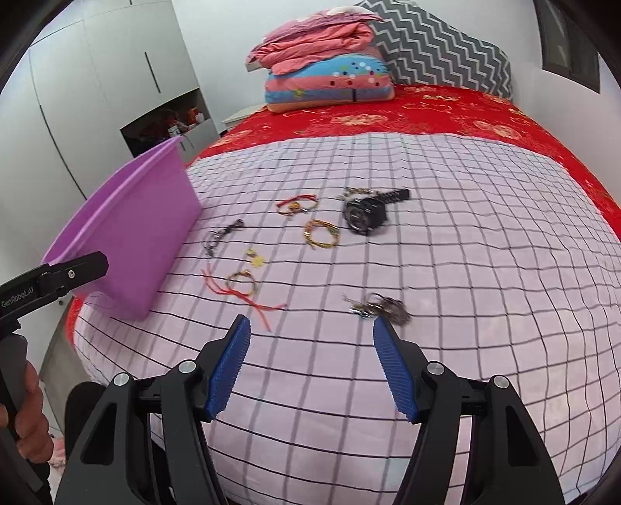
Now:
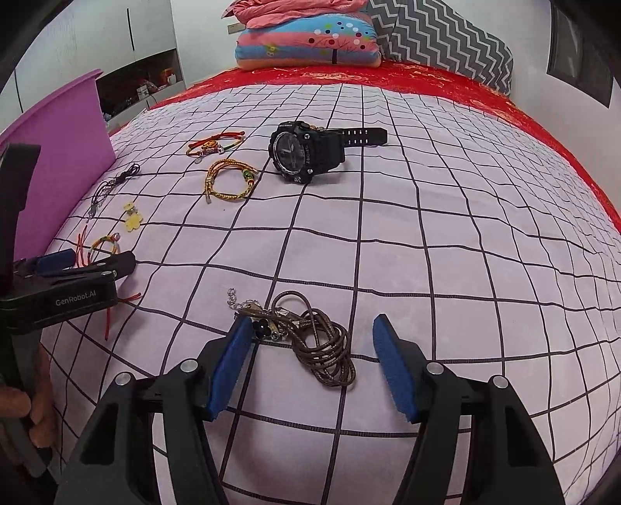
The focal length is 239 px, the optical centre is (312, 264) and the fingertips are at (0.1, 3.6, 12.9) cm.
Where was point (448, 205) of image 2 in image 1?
[448, 240]
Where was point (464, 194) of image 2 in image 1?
[458, 231]
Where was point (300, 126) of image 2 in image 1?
[363, 203]
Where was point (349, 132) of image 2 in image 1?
[387, 196]
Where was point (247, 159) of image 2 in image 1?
[327, 218]
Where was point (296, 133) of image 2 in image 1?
[360, 208]
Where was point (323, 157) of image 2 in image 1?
[376, 220]
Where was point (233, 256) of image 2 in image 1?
[339, 278]
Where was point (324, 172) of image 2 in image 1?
[376, 227]
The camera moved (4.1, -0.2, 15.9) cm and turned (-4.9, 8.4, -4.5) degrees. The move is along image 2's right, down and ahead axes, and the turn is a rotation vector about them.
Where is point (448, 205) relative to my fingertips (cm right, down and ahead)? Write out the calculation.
Same point in image 1: (448, 240)
Lens distortion: too large to triangulate
Depth ≈ 17.0 cm
Right of the camera ≈ 11.3 cm
Down from the camera ≈ -4.9 cm
From the fingertips = (right, down, depth) - fingertips = (11.3, -4.9, 17.0) - (0.1, 3.6, 12.9) = (11.2, -8.5, 4.1) cm
Would closing now pinch that exact spot? no
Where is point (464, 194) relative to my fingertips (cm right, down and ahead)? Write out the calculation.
Same point in image 1: (458, 231)
Lens distortion: too large to triangulate
Depth ≈ 18.0 cm
Right of the camera ≈ 13.9 cm
Down from the camera ≈ -6.5 cm
From the fingertips = (right, down, depth) - fingertips = (13.9, -6.5, 18.0) - (0.1, 3.6, 12.9) = (13.8, -10.1, 5.1) cm
Would closing now pinch that exact spot? no
